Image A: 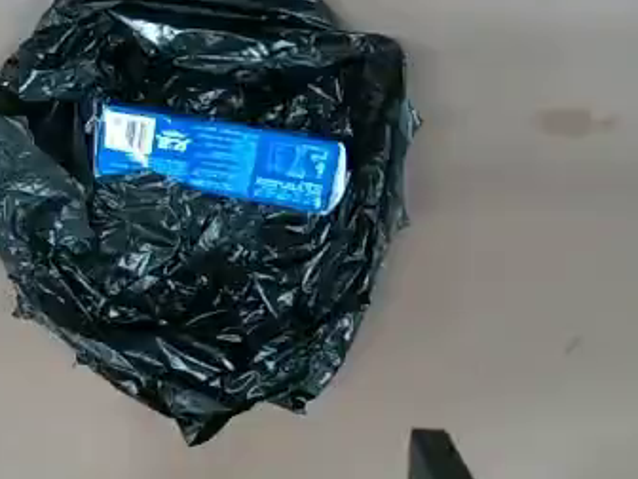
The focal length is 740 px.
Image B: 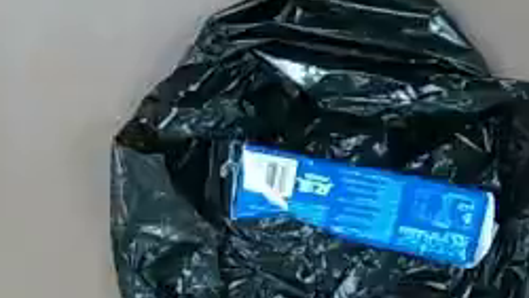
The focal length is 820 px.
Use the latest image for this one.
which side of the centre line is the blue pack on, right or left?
Right
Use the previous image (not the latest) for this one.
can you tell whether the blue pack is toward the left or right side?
Left
